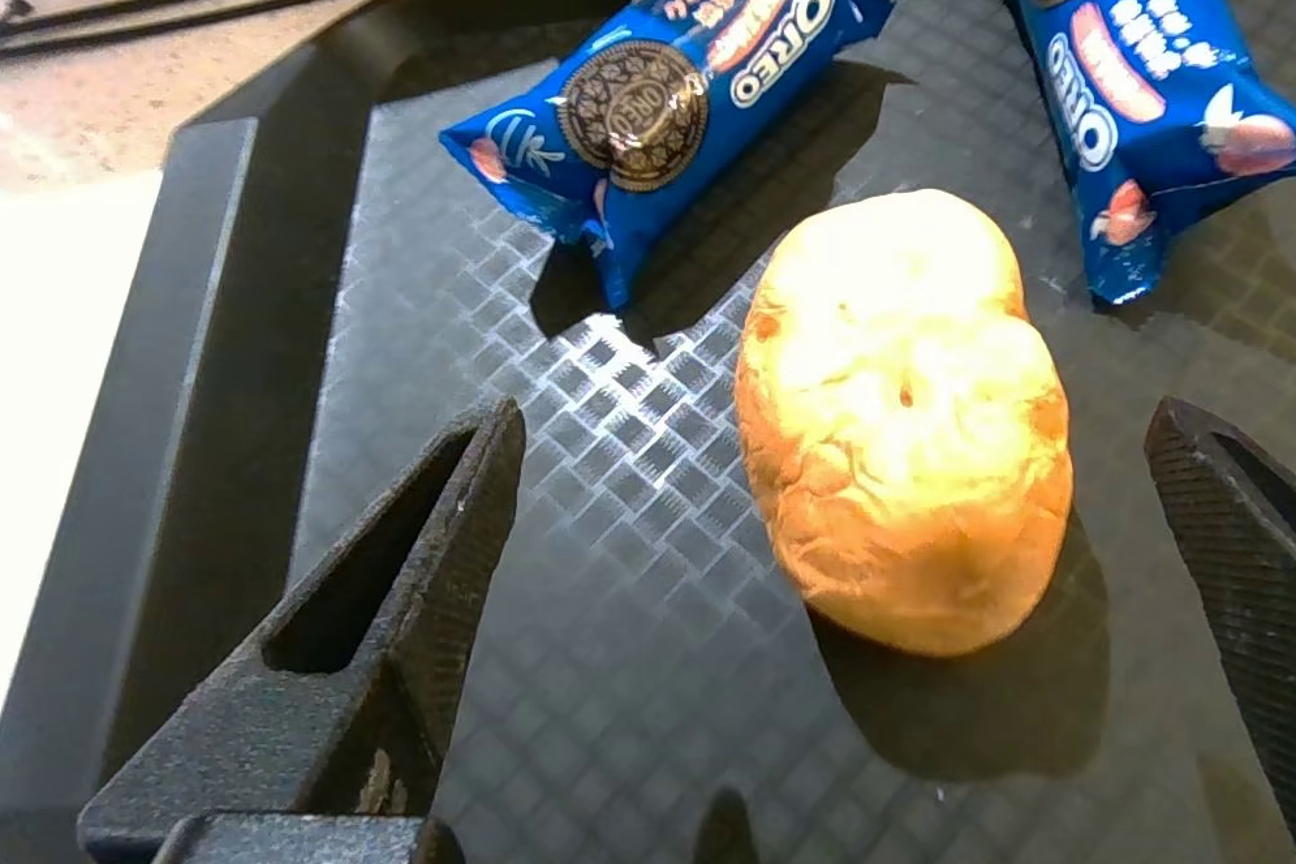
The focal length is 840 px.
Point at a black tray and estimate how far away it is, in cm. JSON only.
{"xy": [155, 365], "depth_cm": 19.4}
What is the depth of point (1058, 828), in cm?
16.5
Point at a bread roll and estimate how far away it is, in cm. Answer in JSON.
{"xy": [905, 418], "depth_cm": 14.0}
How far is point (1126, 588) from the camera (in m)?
0.182
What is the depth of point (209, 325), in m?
0.199
